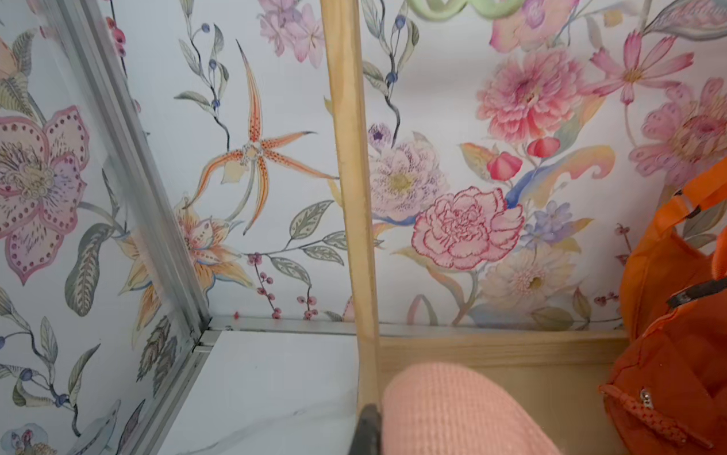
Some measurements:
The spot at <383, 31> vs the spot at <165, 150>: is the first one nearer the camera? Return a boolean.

true

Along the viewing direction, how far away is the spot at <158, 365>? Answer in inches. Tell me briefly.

It's roughly 24.5in from the lens.

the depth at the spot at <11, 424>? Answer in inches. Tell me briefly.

That's 16.4in.

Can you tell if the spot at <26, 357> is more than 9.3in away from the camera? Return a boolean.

true

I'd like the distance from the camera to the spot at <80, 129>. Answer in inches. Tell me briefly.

The spot at <80, 129> sits about 18.4in away.

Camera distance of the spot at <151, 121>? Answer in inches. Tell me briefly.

I'd say 20.2in.

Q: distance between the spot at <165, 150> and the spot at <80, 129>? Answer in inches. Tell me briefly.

Just about 3.7in.

